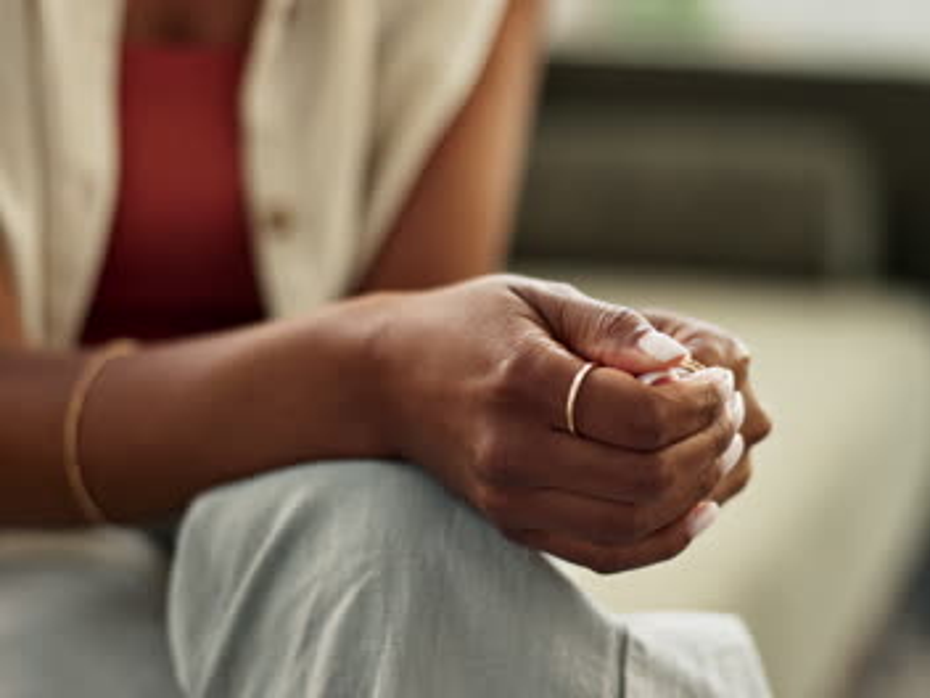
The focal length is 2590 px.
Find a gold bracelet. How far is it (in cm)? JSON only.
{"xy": [77, 429], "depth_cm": 95.6}
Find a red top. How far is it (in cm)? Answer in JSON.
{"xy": [178, 202], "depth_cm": 113.0}
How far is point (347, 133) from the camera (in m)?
1.13
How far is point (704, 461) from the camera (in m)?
0.84
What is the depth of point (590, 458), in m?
0.82
